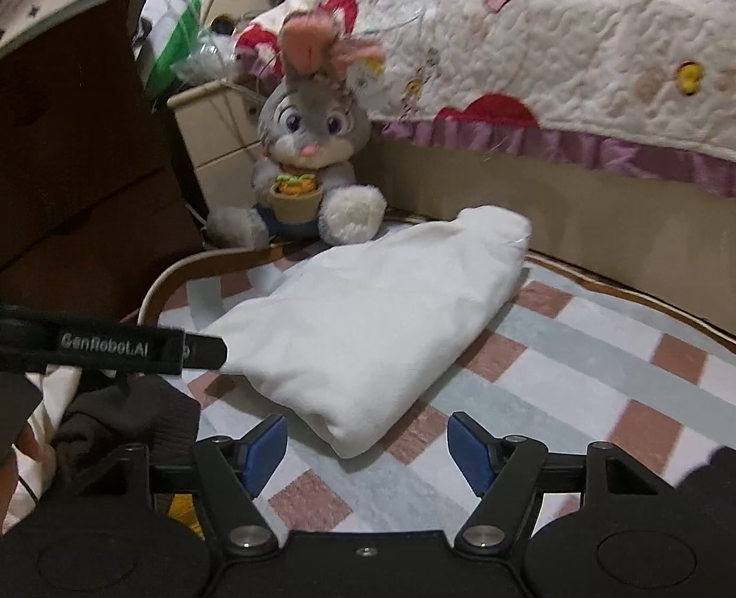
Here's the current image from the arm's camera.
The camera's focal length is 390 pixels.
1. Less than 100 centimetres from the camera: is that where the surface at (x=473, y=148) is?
yep
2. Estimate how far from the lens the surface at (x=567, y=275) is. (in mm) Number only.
512
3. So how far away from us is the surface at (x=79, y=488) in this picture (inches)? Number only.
2.3
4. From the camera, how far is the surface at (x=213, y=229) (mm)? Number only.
642
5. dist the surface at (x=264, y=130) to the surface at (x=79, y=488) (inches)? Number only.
26.9
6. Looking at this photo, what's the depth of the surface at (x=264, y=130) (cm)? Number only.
64.1
